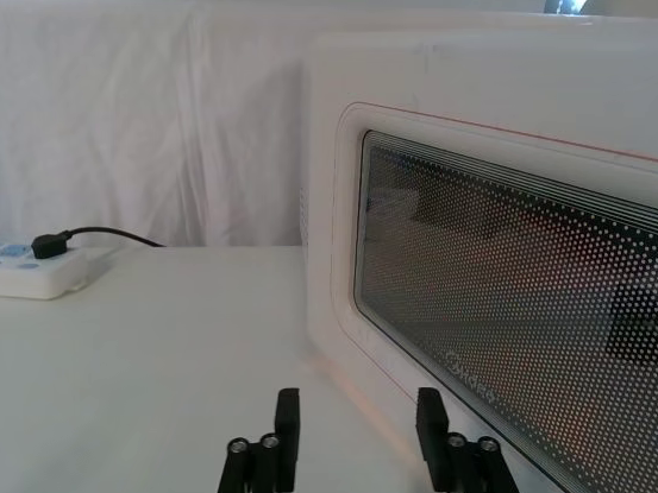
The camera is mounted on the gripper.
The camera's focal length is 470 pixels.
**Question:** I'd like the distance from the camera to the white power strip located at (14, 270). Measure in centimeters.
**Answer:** 47.1 centimeters.

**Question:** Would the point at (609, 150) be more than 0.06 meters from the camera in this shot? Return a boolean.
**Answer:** True

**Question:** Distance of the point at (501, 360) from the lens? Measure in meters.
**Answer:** 0.214 meters.

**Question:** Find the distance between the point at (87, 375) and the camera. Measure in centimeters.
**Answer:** Roughly 36.4 centimeters.

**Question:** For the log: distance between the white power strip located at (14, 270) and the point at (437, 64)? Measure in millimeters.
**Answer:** Roughly 458 millimeters in a straight line.

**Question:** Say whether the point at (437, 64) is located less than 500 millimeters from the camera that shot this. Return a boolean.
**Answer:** True

